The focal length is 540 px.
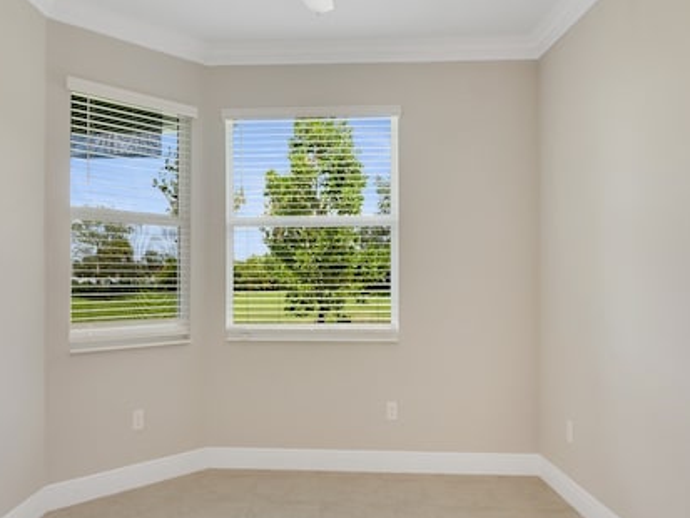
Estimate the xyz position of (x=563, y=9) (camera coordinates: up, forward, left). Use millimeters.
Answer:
(1381, 3166, -1188)

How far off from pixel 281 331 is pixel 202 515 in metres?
1.20

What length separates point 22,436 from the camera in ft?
8.34

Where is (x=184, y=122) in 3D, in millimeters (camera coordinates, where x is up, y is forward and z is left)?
(888, 3433, 1055)

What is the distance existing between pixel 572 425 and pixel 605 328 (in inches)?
26.9

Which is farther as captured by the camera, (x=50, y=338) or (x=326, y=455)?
(x=326, y=455)

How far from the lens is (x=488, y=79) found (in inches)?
143

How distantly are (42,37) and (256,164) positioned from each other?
1.44 meters

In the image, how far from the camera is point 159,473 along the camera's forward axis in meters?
3.21

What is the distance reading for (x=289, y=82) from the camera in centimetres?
357

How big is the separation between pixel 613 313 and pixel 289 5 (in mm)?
2314

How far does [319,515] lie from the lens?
113 inches

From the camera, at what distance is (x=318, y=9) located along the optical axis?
7.65 feet

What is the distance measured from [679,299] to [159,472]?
286cm

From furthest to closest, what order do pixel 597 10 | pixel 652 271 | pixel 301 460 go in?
pixel 301 460, pixel 597 10, pixel 652 271

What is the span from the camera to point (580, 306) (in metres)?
3.09

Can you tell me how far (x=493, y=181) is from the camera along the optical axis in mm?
3621

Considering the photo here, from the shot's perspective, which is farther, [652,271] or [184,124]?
[184,124]

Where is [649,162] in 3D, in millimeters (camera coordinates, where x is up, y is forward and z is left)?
(409, 2478, -1279)

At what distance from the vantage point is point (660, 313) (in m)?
2.39

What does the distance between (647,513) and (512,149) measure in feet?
7.06

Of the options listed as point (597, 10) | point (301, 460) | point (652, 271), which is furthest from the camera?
point (301, 460)
